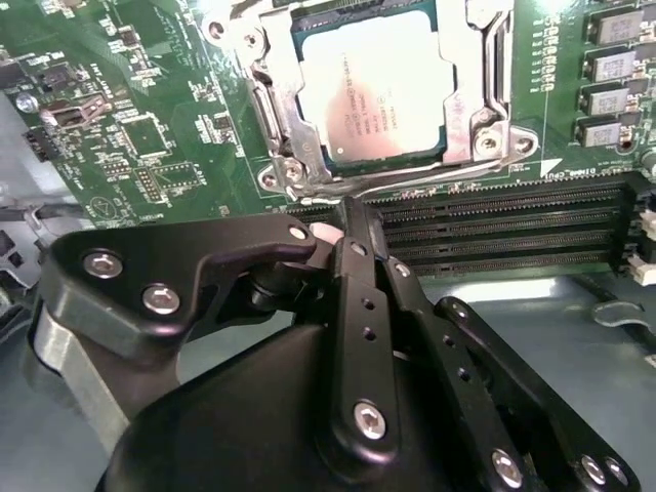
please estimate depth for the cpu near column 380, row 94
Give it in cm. 13.1 centimeters
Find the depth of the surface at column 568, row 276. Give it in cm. 17.2 centimeters
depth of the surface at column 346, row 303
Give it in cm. 8.9 centimeters
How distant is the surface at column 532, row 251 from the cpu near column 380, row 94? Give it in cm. 9.2 centimeters
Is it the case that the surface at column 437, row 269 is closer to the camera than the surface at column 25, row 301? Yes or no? yes
